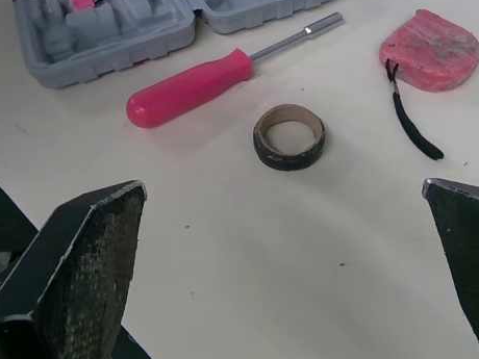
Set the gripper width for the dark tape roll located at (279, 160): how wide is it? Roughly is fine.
Around 4 cm across.
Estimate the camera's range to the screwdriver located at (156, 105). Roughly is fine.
It's roughly 26 cm from the lens.
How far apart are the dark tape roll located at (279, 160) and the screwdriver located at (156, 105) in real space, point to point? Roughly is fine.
Roughly 9 cm.
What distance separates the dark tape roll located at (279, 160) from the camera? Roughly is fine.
It's about 24 cm away.
